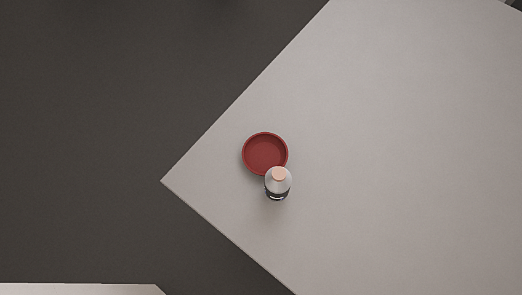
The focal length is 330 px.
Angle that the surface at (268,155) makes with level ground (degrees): 0 degrees
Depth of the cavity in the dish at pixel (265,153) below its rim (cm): 2 centimetres
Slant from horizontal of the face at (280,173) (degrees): 0 degrees
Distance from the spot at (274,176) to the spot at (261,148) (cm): 18 centimetres
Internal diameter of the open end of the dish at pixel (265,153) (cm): 10 centimetres
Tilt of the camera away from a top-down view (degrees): 22 degrees
